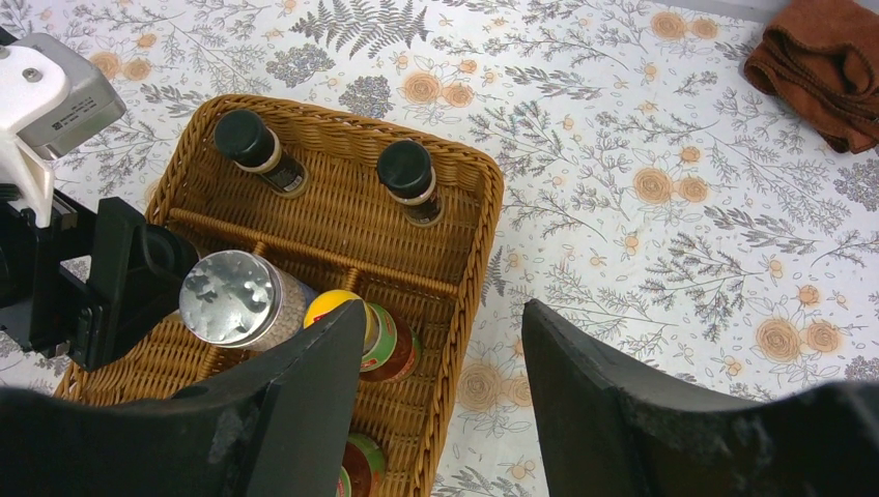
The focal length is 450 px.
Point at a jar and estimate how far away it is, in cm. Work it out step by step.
Location: (246, 300)
Endpoints: (220, 346), (264, 259)
Span in pixels = sqrt((264 - 220)^2 + (346 - 259)^2) = 97 px
Actual span: about 5.6 cm
Depth = focal length * actual span / span in pixels = 450 * 5.6 / 97 = 26.0 cm
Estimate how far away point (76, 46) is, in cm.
50.4
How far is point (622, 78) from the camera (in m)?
0.486
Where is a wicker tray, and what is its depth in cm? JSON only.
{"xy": [337, 235], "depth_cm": 43.1}
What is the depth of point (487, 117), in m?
0.474
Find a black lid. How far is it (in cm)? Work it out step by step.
Location: (404, 159)
Endpoints: (404, 140), (404, 198)
Span in pixels = 198 - 140 = 58 px
Actual span: about 4.3 cm
Depth = focal length * actual span / span in pixels = 450 * 4.3 / 58 = 33.4 cm
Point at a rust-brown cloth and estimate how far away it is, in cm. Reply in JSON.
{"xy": [813, 61], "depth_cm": 44.8}
